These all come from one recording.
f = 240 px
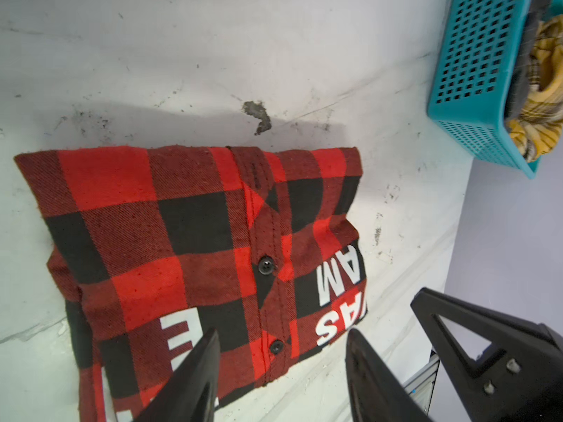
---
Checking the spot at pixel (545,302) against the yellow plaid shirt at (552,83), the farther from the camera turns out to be the spot at pixel (545,302).
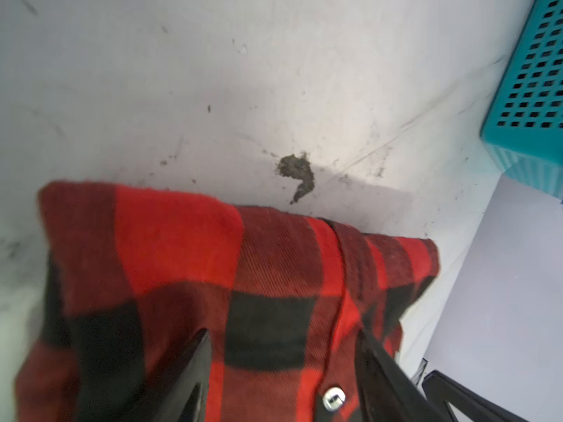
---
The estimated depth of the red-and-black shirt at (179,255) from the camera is 7.7 cm.
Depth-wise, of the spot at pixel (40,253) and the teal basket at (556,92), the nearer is the spot at pixel (40,253).
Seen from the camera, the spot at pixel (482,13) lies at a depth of 20.6 cm.
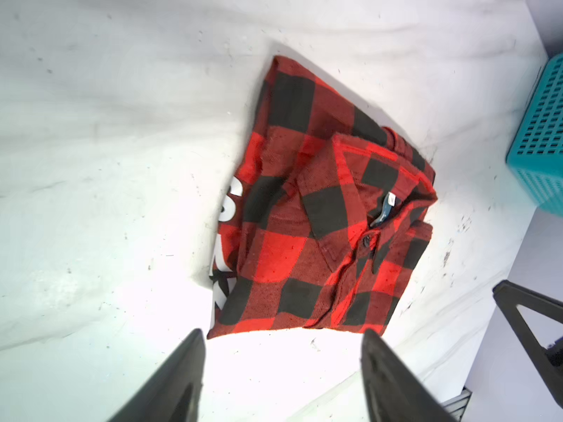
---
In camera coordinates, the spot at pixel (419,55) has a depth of 26.8 cm.
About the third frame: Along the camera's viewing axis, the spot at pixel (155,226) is 18.4 cm out.
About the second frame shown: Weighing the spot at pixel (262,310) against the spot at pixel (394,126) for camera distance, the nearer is the spot at pixel (262,310).
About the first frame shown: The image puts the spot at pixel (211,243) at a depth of 16.3 cm.
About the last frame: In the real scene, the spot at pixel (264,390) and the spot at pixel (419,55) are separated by 40.6 cm, point to point.
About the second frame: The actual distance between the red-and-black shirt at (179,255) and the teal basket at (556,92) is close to 39.2 cm.
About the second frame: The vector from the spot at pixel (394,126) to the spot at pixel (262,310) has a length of 16.0 cm.
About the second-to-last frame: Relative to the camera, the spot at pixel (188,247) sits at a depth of 7.8 cm.
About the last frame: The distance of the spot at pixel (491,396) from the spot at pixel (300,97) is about 88.3 cm.
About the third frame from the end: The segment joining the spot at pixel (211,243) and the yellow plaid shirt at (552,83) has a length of 56.2 cm.
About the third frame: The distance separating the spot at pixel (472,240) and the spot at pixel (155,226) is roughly 53.2 cm.
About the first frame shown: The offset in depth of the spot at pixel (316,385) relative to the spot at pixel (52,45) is 20.4 cm.
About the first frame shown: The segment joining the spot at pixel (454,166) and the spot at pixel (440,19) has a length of 25.9 cm.
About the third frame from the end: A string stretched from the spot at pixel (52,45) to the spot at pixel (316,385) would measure 42.0 cm.
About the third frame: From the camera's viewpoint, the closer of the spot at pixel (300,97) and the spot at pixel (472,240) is the spot at pixel (300,97).
